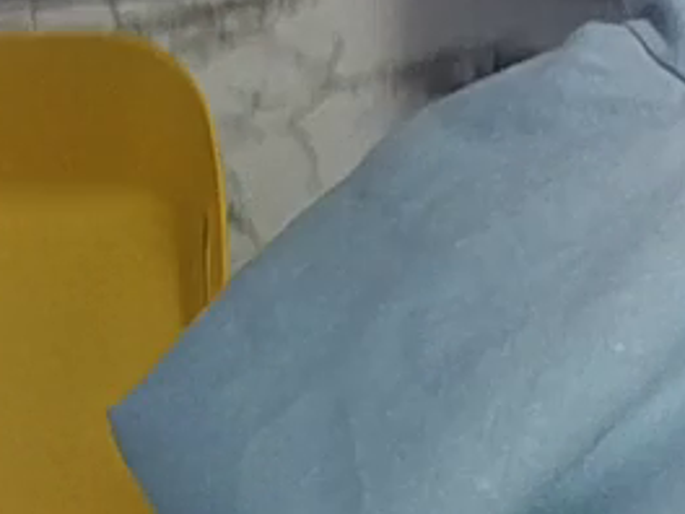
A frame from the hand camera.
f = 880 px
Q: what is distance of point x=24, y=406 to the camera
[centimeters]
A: 36.9 cm
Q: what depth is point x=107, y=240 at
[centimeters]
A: 40.8 cm
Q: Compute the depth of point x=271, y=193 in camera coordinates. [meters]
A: 0.428 m
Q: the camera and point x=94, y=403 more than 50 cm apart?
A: no
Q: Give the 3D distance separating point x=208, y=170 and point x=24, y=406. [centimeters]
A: 14.4 cm
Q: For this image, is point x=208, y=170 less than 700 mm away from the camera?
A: yes
